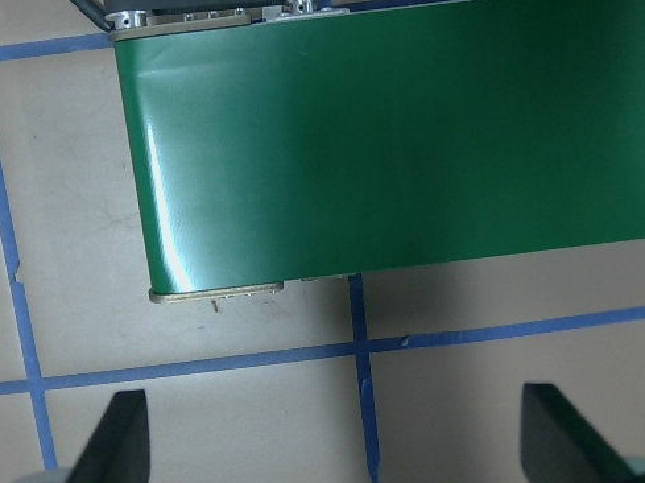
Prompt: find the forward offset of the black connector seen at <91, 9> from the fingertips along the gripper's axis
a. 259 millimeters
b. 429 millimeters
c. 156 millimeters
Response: a.

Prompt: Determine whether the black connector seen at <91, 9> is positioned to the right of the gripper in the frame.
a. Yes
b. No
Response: b.

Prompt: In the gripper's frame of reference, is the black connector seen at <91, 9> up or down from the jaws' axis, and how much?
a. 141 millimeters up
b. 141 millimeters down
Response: a.

